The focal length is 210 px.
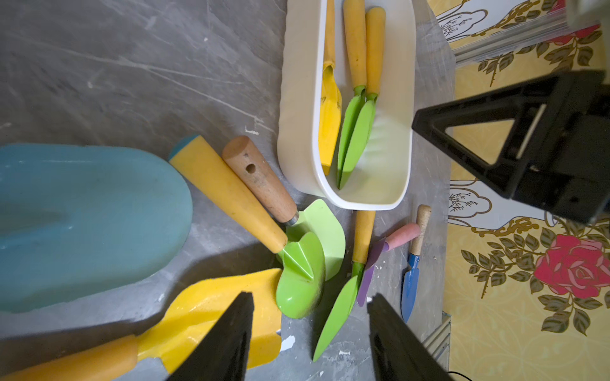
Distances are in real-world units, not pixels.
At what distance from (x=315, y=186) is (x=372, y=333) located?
96mm

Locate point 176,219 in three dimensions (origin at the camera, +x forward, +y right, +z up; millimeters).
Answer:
(143, -87, -22)

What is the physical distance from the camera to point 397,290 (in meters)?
0.386

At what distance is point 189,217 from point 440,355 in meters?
0.716

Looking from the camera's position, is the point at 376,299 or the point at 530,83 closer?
the point at 376,299

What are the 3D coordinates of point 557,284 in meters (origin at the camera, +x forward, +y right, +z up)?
(0.487, 0.578, -0.216)

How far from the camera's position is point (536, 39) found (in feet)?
1.793

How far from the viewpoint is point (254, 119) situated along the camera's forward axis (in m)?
0.187

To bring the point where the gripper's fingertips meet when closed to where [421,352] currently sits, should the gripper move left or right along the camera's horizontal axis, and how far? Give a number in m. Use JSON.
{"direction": "right", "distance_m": 0.034}

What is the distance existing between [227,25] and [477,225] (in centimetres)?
73.3

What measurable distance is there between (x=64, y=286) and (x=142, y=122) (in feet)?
0.303

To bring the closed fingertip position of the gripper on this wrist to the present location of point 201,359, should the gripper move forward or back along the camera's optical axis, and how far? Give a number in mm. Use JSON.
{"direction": "back", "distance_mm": 36}

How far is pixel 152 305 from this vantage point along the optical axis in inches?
5.47

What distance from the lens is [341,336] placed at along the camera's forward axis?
0.276 m

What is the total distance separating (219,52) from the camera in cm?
16.6

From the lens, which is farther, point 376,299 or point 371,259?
point 371,259

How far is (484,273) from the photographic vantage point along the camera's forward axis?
57.9 cm

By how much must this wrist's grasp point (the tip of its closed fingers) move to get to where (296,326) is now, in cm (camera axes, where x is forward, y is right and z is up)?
(12.8, -1.0, -8.9)

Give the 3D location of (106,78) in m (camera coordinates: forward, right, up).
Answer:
(0.122, -0.115, 0.058)

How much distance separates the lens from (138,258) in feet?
0.428

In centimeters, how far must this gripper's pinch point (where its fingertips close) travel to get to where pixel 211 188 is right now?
9.1

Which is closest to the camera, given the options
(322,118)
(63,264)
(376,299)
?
(376,299)

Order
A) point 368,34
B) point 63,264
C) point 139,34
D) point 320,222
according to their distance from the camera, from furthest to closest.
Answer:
point 368,34 > point 320,222 > point 139,34 > point 63,264

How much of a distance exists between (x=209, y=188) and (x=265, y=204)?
4.8cm

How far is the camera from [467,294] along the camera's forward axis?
23.62 inches

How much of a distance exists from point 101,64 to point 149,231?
95 mm

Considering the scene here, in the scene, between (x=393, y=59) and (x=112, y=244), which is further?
(x=393, y=59)
